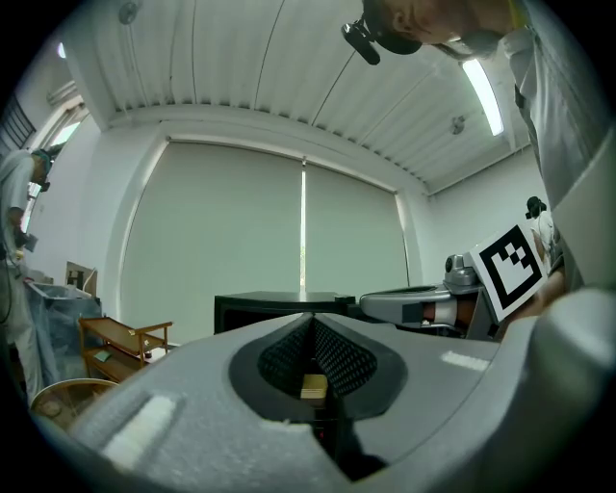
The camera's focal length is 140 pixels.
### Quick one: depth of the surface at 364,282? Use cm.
The camera is 168.3 cm from the surface at 364,282.

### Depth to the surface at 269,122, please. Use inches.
52.4 in, roughly.

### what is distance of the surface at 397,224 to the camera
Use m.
Somewhere near 2.239 m.

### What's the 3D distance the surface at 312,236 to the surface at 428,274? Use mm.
~2054 mm

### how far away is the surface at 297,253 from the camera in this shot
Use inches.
I'd say 56.5 in.

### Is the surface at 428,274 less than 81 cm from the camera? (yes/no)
no

